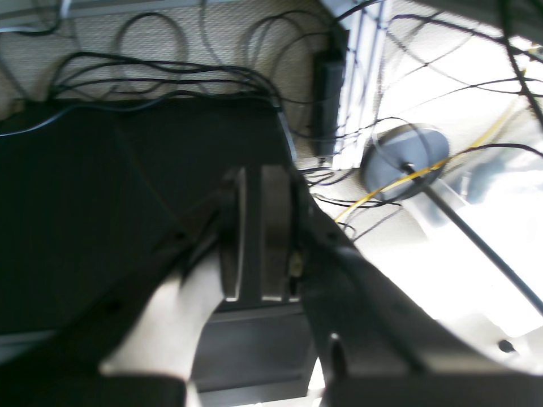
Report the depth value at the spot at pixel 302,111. Somewhere near 66.1 cm.
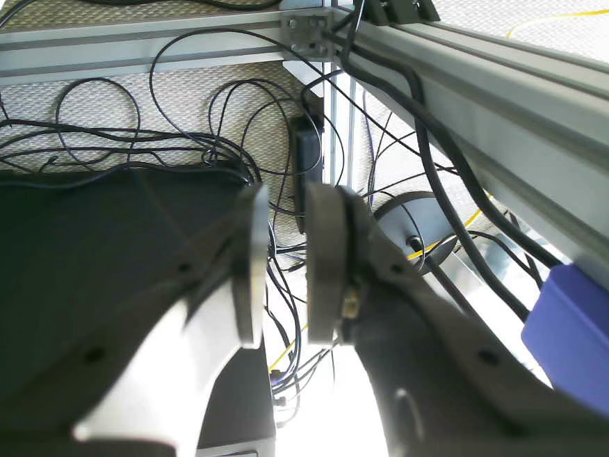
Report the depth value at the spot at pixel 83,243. Somewhere near 45.3 cm.
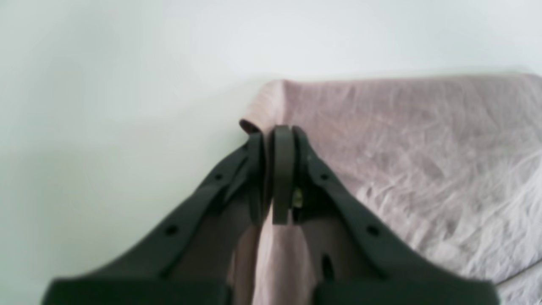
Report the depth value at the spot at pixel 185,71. Somewhere near 11.4 cm.
